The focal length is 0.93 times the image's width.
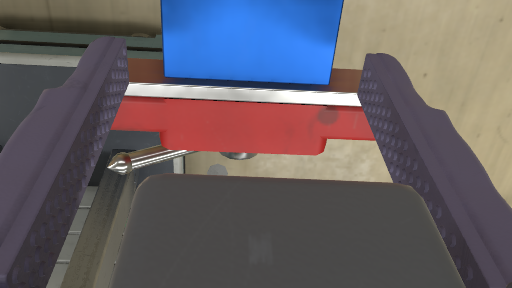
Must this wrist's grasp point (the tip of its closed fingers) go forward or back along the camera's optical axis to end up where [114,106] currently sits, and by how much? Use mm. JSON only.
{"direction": "back", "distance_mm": 20}

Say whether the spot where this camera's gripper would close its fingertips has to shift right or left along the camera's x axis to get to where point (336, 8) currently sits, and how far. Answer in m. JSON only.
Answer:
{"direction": "right", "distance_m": 0.034}

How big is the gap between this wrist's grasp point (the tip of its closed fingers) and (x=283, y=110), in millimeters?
41

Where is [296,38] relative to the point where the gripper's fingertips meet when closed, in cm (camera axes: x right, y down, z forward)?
(1.9, -1.5, 2.4)

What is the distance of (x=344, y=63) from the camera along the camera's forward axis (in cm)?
122.5

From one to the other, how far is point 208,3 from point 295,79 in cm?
4.8

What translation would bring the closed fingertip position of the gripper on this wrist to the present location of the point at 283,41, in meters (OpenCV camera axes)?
(0.014, -0.014, 0.024)

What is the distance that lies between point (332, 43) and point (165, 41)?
0.219 ft

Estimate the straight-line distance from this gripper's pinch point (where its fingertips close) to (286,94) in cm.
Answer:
3.6

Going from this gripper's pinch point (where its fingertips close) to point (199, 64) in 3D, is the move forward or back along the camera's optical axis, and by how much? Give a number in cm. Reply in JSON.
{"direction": "forward", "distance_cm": 2.9}

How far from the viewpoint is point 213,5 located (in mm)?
182

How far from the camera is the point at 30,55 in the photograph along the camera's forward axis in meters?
0.96

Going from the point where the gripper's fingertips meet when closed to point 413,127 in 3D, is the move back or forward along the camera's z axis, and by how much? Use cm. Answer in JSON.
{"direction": "back", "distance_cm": 4.1}

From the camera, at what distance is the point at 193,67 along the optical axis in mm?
196

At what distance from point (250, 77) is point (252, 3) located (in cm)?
3.1

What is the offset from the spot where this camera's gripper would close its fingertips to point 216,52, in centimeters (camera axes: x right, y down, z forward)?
(-1.3, -1.0, 2.6)

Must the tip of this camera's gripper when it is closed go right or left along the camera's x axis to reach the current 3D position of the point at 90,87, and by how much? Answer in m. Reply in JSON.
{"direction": "left", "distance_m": 0.042}

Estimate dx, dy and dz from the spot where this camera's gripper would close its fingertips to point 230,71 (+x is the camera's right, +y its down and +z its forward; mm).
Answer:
(-7, -3, 31)

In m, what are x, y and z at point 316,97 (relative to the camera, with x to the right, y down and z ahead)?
(0.025, -0.019, 0.200)

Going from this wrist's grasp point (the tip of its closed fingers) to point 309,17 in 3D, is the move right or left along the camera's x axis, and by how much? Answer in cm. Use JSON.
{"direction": "right", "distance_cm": 2.4}
